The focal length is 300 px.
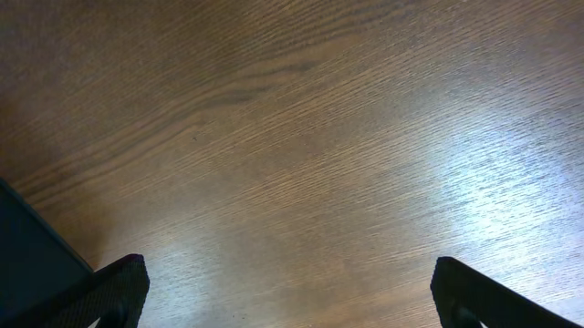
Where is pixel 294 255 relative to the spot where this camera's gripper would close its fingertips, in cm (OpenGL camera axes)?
(0.5, -5.4, -18.9)

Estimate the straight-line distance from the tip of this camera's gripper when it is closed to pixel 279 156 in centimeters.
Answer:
15.5

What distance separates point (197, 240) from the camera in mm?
290

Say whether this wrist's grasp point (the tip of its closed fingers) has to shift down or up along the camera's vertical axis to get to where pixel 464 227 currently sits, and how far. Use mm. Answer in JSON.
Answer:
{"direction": "down", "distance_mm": 20}

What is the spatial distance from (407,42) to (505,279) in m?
0.231

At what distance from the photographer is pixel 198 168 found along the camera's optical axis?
0.257 metres

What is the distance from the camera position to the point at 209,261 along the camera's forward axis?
29.9 cm

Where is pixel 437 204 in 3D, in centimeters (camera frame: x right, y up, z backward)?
(12.3, -3.5, -24.5)

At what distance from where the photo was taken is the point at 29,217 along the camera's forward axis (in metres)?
0.296

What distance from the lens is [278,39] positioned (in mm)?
209

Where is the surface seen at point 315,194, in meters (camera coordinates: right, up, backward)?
(0.022, -0.027, -0.254)

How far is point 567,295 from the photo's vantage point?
26.6 cm

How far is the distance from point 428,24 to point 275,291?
0.272m

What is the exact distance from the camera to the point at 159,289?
12.77 inches

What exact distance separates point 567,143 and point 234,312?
0.337 m

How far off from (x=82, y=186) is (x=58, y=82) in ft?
0.319

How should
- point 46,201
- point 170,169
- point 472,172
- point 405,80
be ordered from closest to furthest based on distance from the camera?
point 405,80, point 472,172, point 170,169, point 46,201

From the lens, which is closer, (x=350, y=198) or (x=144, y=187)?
(x=350, y=198)

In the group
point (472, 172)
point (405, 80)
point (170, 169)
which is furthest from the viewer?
point (170, 169)

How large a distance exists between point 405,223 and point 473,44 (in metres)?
0.147

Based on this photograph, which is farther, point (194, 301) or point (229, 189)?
point (194, 301)

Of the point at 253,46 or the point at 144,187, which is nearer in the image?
the point at 253,46

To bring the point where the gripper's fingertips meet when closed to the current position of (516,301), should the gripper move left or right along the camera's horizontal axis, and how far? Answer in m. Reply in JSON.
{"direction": "right", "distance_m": 0.050}

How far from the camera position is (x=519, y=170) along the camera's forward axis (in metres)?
0.226

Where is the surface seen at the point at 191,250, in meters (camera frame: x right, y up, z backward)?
(-0.098, -0.087, -0.296)

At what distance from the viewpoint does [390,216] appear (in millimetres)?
254

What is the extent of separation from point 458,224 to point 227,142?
0.207 m
